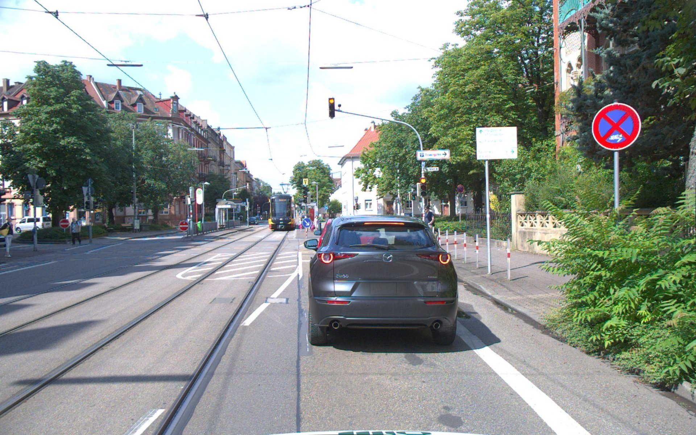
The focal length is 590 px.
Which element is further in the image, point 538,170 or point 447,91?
point 447,91

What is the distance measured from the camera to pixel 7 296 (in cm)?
1252

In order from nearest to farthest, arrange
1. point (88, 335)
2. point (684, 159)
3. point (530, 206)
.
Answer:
point (88, 335) → point (684, 159) → point (530, 206)

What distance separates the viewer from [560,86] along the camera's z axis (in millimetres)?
30451

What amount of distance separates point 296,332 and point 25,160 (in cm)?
4514

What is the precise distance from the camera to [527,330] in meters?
8.23

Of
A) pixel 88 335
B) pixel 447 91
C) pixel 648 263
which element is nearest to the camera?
pixel 648 263

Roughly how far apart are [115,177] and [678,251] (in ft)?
186

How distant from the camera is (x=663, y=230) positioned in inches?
241

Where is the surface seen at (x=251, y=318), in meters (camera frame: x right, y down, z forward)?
(-1.54, 1.48, 8.78)

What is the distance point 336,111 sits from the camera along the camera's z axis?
86.0 feet

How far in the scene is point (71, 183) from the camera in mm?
45249

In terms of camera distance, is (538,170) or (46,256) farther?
(46,256)

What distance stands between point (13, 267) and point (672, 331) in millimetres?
23003

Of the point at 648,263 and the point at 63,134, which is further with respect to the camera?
the point at 63,134

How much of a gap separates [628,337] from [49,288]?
40.3ft

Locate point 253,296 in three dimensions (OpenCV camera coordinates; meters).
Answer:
(-1.91, 1.49, 11.13)

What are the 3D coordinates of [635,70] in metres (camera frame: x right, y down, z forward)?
(5.14, -2.49, 10.67)

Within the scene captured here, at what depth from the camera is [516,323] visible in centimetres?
882

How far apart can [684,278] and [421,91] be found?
4989 cm

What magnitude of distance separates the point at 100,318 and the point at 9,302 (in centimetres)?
332

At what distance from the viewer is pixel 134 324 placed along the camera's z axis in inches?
334

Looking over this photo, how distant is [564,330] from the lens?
7.92m
